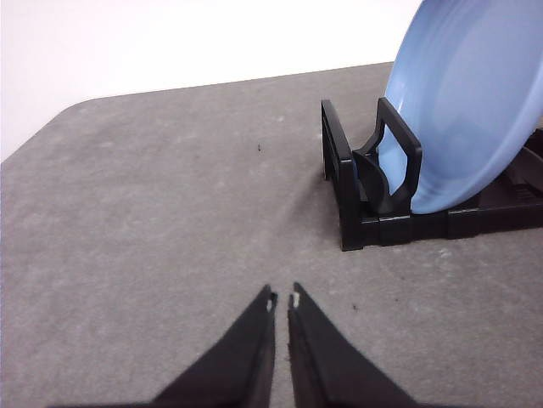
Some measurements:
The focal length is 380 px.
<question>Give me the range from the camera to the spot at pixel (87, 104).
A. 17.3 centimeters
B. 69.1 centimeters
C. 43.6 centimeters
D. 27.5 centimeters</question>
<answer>B. 69.1 centimeters</answer>
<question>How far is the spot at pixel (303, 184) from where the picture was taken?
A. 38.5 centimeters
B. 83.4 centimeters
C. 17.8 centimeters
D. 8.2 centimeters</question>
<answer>A. 38.5 centimeters</answer>
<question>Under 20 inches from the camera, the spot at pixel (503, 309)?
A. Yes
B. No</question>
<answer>A. Yes</answer>
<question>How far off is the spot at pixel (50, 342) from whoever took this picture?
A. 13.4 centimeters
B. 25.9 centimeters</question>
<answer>B. 25.9 centimeters</answer>
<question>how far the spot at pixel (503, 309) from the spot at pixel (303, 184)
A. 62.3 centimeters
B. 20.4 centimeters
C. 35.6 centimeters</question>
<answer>B. 20.4 centimeters</answer>
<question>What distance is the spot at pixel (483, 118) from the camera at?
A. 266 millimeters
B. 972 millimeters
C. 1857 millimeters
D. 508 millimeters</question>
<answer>A. 266 millimeters</answer>
